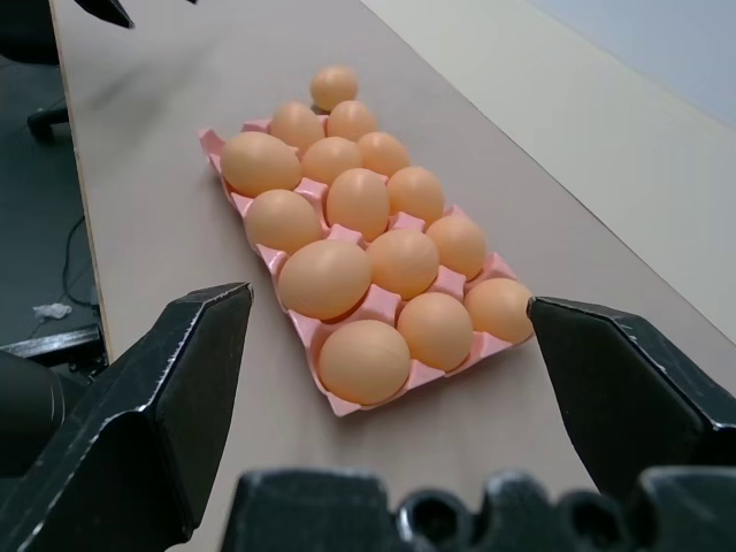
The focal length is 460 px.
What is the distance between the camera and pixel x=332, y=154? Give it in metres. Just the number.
0.294
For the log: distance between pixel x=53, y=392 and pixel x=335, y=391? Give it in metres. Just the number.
0.317
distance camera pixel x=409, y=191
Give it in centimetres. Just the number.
28.9
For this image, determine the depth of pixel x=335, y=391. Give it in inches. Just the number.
8.0
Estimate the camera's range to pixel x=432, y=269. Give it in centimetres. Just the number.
24.7
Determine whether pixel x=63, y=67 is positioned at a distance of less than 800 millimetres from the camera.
yep
